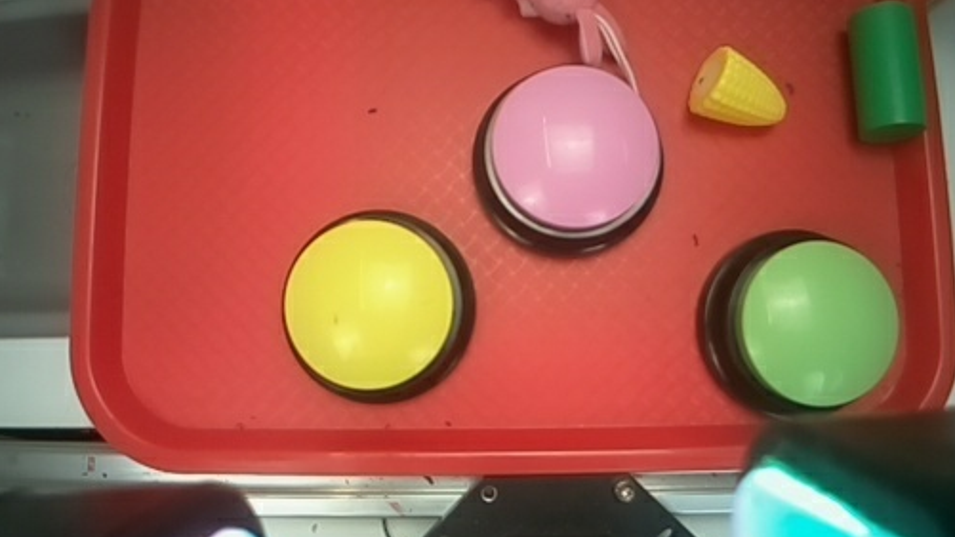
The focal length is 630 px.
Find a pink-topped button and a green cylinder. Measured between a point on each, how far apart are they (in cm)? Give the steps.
Pink-topped button: at (572, 157), depth ≈ 25.8 cm
Green cylinder: at (887, 73), depth ≈ 27.8 cm
Offset in the image plane ≈ 15.4 cm
Depth offset = 27.8 − 25.8 = 2.0 cm
Straight-line distance = √(offset in the image plane² + depth offset²) = √(15.4² + 2.0²) = 15.5 cm
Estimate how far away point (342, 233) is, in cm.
25.9
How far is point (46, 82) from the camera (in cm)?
31.2
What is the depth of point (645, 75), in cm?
29.9
